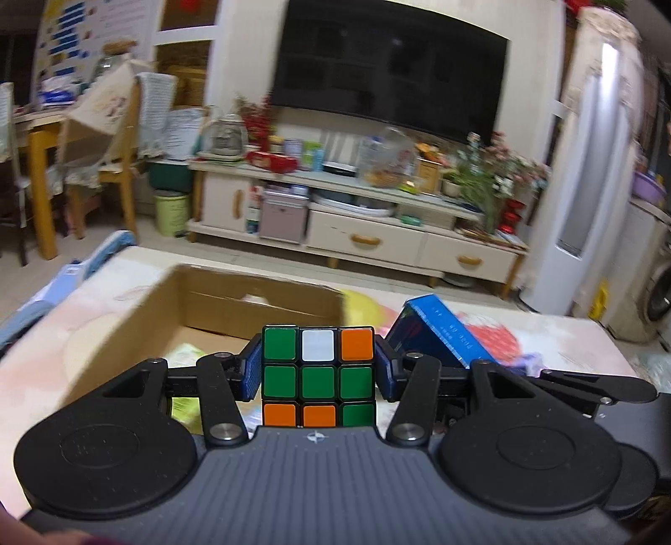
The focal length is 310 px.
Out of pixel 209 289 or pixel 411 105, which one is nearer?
pixel 209 289

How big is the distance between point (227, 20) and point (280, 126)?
689 mm

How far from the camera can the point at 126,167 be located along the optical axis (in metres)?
1.209

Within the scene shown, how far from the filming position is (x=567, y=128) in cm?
112.5

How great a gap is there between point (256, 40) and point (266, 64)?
0.149m

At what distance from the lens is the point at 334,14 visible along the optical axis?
1129 millimetres

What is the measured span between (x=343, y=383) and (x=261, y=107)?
1583 millimetres

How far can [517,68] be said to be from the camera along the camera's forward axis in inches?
45.57

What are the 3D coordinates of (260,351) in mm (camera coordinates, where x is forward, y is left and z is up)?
(125, 25, -32)

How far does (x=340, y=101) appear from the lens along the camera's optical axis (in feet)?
4.389

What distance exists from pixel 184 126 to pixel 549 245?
6.275 feet

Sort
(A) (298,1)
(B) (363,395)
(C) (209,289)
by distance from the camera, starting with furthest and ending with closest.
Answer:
(A) (298,1), (C) (209,289), (B) (363,395)

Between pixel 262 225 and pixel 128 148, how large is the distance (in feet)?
2.456

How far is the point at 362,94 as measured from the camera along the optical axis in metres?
1.314

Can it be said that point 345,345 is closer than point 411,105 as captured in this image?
Yes

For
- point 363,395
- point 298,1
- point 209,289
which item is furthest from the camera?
point 298,1

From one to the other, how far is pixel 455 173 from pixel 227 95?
3.954ft

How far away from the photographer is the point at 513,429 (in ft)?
0.178

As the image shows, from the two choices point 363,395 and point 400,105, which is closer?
point 363,395

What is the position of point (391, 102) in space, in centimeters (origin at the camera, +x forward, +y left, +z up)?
(131.4, -32.7, 80.0)

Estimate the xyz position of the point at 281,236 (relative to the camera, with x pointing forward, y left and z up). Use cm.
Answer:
(138.1, 18.1, 16.1)

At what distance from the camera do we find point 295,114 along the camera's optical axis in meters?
1.451

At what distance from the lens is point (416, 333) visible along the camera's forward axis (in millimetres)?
179
